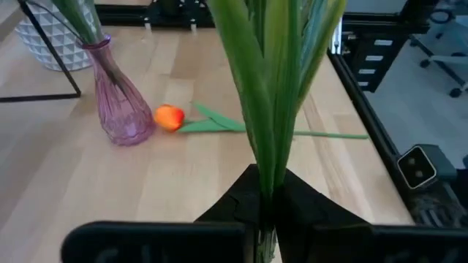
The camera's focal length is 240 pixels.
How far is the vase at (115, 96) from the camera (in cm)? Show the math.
Physical span ≈ 14.0 cm
Endpoints: (89, 44), (138, 142)
Span in the image = √((138 − 89)² + (142 − 44)²) = 110 px
Depth = focal length × physical span ÷ span in the image = 240 × 14.0 ÷ 110 = 30.5 cm
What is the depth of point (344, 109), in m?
0.410
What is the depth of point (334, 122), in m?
0.387
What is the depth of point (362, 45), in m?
0.606
